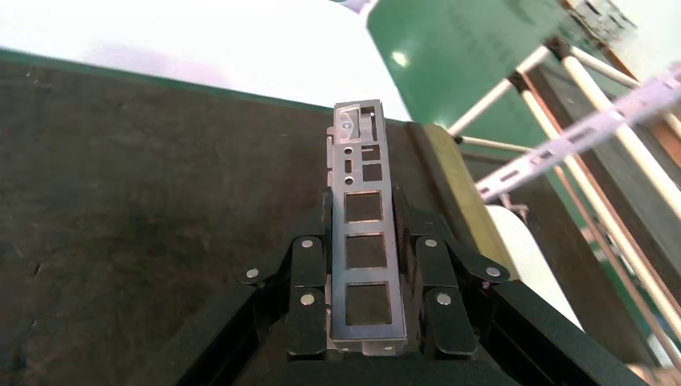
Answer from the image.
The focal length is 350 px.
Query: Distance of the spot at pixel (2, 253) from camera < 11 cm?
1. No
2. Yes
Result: 1
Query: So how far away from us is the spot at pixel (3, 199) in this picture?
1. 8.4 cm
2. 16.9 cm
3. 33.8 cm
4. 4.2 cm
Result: 2
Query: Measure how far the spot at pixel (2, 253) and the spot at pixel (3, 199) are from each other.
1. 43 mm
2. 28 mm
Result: 2
